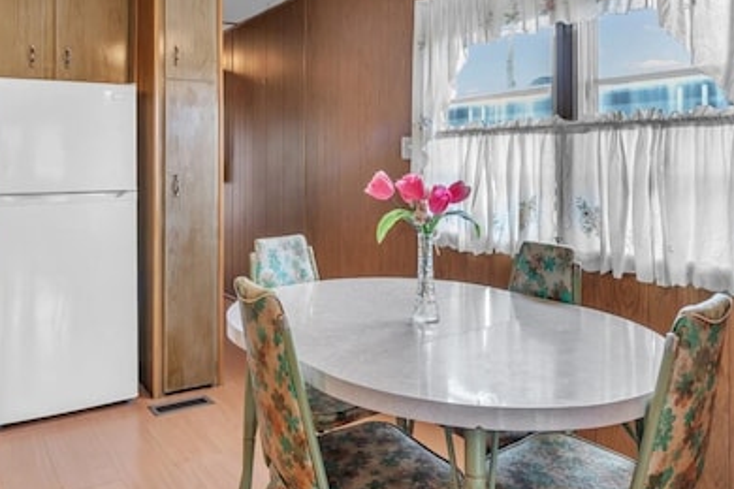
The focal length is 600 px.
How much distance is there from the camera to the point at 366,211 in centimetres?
385

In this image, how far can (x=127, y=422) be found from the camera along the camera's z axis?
2.97 m

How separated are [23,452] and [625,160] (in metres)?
2.84

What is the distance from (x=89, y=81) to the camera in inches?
127

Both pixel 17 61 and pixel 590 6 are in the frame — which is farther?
pixel 17 61

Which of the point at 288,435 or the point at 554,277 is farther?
the point at 554,277

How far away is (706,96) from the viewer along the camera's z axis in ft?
7.20

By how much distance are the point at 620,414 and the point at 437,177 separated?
2.10 meters

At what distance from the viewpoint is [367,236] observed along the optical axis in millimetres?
3834

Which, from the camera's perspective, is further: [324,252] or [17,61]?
[324,252]

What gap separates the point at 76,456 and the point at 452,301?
1811 mm

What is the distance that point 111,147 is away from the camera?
117 inches

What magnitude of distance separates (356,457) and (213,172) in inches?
83.5

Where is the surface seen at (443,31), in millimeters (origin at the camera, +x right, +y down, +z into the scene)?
(396, -1130, 3101)

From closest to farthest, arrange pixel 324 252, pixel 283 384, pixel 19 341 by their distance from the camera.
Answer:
pixel 283 384, pixel 19 341, pixel 324 252

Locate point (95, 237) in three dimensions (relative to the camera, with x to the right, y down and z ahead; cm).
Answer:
(-140, -3, 296)

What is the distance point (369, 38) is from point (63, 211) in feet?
6.92

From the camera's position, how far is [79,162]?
2872 millimetres

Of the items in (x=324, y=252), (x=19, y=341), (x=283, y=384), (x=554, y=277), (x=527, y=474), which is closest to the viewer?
(x=283, y=384)

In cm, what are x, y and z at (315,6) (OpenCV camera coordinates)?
(-38, -173, 417)

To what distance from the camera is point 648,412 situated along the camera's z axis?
1.27 metres

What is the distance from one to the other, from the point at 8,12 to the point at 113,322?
1760 mm

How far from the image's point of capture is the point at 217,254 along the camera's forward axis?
3392 millimetres
